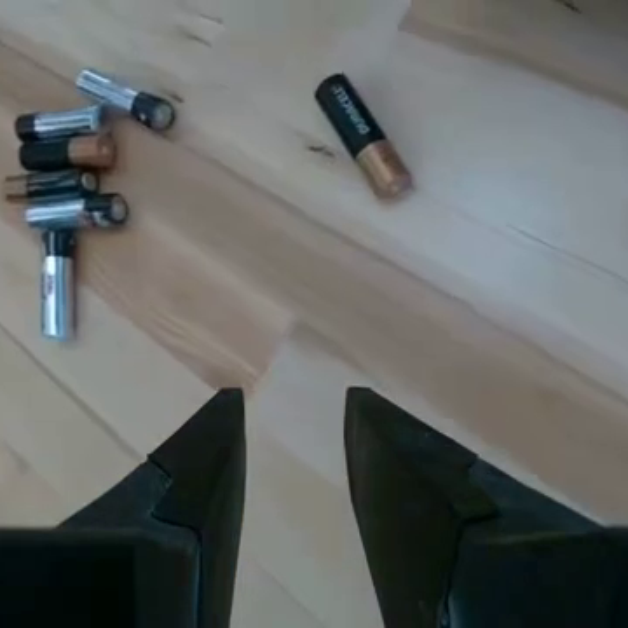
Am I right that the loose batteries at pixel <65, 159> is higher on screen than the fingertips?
yes

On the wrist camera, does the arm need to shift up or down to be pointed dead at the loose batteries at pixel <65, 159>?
up

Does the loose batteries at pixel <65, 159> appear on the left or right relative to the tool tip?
left

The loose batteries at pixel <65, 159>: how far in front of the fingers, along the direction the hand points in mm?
172

